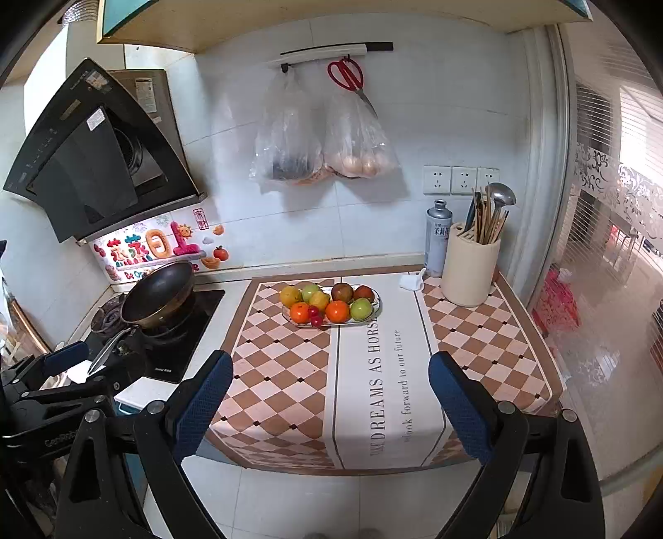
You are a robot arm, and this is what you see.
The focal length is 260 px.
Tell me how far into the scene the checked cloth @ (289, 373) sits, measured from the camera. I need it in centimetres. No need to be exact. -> 58 cm
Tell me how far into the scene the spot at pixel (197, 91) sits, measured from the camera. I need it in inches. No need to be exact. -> 20 in
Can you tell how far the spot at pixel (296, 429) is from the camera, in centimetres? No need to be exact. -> 46 cm
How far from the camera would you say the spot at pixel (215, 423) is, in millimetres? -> 475 mm
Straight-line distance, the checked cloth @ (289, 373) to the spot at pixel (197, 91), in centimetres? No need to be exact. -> 83 cm
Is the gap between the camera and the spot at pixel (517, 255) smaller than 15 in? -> no
